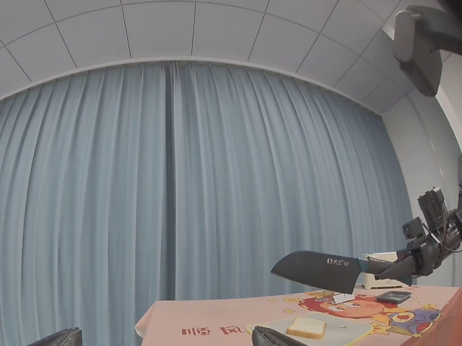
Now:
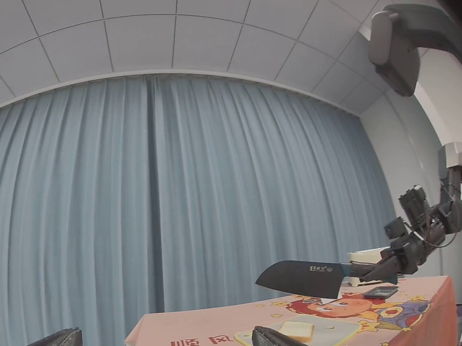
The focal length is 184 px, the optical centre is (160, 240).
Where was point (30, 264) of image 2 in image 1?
[44, 248]
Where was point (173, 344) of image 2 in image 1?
[184, 331]
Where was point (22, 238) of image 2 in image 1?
[37, 223]
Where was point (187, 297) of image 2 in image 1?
[198, 287]
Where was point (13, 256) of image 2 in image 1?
[28, 239]
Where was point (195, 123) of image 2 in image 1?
[214, 113]
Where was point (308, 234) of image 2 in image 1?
[324, 232]
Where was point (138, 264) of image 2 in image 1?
[151, 252]
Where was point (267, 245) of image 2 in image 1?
[283, 240]
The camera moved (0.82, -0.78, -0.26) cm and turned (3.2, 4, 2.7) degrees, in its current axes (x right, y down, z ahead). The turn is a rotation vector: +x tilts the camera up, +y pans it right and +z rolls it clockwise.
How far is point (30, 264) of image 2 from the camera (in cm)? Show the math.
Match in image 1: (44, 248)
Lens distortion: too large to triangulate
Depth ≈ 120.1 cm
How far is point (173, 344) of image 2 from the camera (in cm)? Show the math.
Match in image 1: (184, 331)
Lens distortion: too large to triangulate
Depth ≈ 39.1 cm
